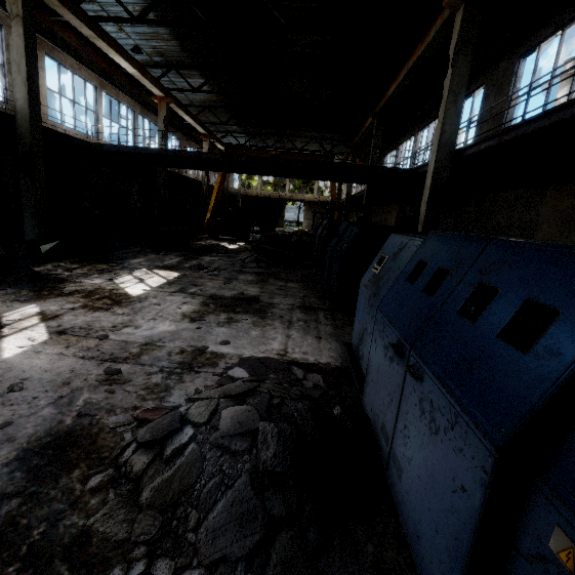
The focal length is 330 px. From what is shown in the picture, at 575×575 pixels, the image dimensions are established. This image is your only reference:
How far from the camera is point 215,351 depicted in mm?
4386

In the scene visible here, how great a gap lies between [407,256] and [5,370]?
14.6 ft

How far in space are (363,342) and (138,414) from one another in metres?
2.69

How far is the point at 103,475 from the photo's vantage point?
7.26 ft

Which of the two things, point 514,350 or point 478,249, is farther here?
point 478,249

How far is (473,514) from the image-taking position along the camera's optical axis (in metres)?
1.41

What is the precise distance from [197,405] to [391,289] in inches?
81.5

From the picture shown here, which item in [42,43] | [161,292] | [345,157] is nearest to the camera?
[161,292]

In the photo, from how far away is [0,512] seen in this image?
187 cm

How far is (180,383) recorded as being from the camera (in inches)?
137

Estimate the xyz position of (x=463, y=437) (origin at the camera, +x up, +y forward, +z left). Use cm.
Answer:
(-69, 155, -81)

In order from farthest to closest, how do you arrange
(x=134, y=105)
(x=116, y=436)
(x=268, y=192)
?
(x=268, y=192) > (x=134, y=105) > (x=116, y=436)

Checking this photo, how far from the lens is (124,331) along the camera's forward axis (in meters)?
4.70

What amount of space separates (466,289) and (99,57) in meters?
22.2

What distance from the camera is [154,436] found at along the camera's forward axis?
2.27 meters

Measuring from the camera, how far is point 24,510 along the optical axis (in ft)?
6.23

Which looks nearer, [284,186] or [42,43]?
[42,43]

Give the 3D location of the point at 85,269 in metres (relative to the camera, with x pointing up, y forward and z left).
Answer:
(0.49, 8.50, 5.38)

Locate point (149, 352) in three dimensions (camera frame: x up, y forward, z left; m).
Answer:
(-0.83, 4.14, 1.79)

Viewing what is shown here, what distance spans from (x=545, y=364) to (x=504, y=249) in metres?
0.86

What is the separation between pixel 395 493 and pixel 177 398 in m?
2.08

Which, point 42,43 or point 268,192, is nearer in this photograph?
point 42,43

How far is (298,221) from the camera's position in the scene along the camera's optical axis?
64868 mm
